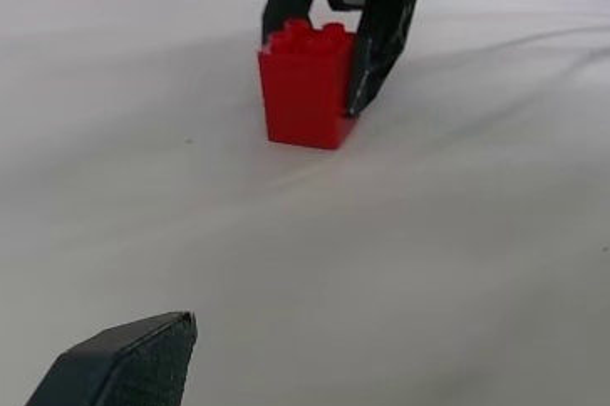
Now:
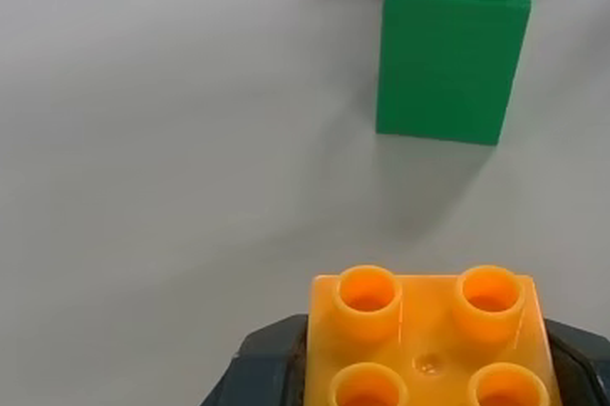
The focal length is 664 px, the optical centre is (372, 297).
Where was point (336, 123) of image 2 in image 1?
[197, 248]
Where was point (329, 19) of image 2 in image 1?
[246, 173]
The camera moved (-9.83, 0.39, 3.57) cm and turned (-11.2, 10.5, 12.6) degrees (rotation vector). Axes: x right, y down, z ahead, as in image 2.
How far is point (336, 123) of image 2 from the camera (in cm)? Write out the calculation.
Match in image 1: (197, 248)
Lens distortion: small
Without the rotation = (197, 248) rotated by (11.2, -10.5, -12.6) degrees = (29, 165)
Parallax in x = 29 - 336 = -307 px
Pixels from centre = 29 - 372 = -343 px
Depth = (focal length * move right - pixels from centre * move ahead) / parallax = (664 * (-9.83) - (-343) * 3.57) / (-307) = (-6527.12 - (-1224.51)) / (-307) = -5302.61 / (-307) = 17.3 cm
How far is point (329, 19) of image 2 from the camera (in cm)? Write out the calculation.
Match in image 1: (246, 173)
Lens distortion: small
Without the rotation = (246, 173) rotated by (11.2, -10.5, -12.6) degrees = (60, 70)
Parallax in x = 60 - 329 = -269 px
Pixels from centre = 60 - 372 = -312 px
Depth = (focal length * move right - pixels from centre * move ahead) / parallax = (664 * (-9.83) - (-312) * 3.57) / (-269) = (-6527.12 - (-1113.84)) / (-269) = -5413.28 / (-269) = 20.1 cm
